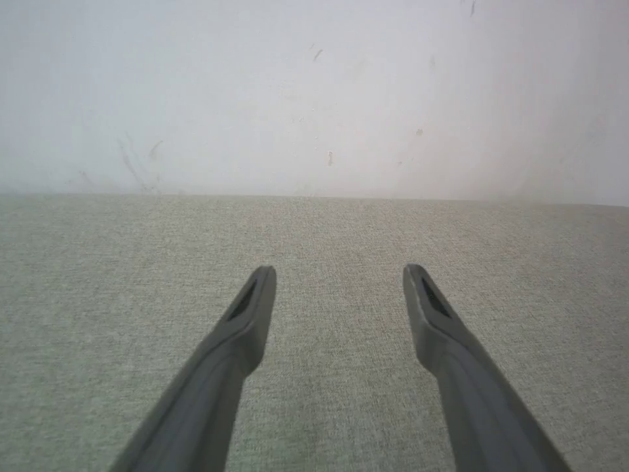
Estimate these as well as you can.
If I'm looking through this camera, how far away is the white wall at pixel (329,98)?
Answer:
Approx. 41.3 centimetres.
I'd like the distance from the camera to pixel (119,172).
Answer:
Approx. 45.6 centimetres.
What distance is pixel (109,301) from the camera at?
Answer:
Approx. 20.7 centimetres.
